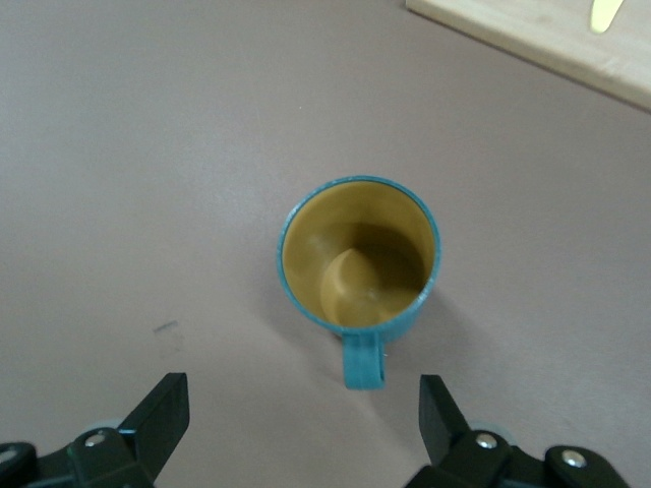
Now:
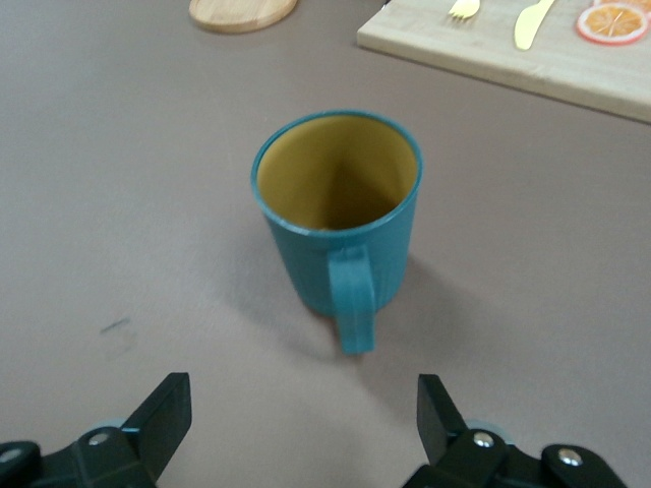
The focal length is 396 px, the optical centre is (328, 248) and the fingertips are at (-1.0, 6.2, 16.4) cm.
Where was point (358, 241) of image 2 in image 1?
[370, 333]
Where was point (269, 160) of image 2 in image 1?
[294, 225]
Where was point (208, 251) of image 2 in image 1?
[243, 260]
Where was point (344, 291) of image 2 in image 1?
[354, 366]
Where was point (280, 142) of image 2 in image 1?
[306, 207]
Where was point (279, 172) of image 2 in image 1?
[304, 230]
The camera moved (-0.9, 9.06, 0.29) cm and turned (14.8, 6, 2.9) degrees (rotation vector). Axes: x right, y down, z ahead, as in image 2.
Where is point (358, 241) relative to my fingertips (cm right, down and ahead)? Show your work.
In image 1: (370, 333)
Lens distortion: small
Without the rotation = (370, 333) rotated by (-14.8, -6, -2.9) degrees = (338, 447)
Parallax in y = 447 - 241 = 206 px
Pixels from centre = 447 - 248 = 199 px
Depth = (focal length * move down - pixels from centre * move ahead) / parallax = (396 * 9.06 - 199 * 0.29) / 206 = (3587.76 - 57.71) / 206 = 3530.05 / 206 = 17.1 cm
Right of the camera = (x - centre x) * depth / focal length = (358 - 328) * 17.1 / 396 = 1.3 cm
Down from the camera = (y - centre y) * depth / focal length = (241 - 248) * 17.1 / 396 = -0.3 cm
Offset = (right, down, depth) - fingertips = (1.3, -0.3, 17.1) - (-1.0, 6.2, 16.4) = (2.3, -6.5, 0.7) cm
Between the fingers? no
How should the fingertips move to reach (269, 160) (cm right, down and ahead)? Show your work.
In image 1: (294, 225)
Lens distortion: small
Without the rotation = (294, 225) rotated by (-14.8, -6, -2.9) degrees = (252, 332)
Parallax in y = 332 - 160 = 172 px
Pixels from centre = 332 - 248 = 84 px
Depth = (focal length * move down - pixels from centre * move ahead) / parallax = (396 * 9.06 - 84 * 0.29) / 172 = (3587.76 - 24.36) / 172 = 3563.4 / 172 = 20.7 cm
Right of the camera = (x - centre x) * depth / focal length = (269 - 328) * 20.7 / 396 = -3.1 cm
Down from the camera = (y - centre y) * depth / focal length = (160 - 248) * 20.7 / 396 = -4.6 cm
Offset = (right, down, depth) - fingertips = (-3.1, -4.6, 20.7) - (-1.0, 6.2, 16.4) = (-2.1, -10.8, 4.3) cm
Between the fingers? no
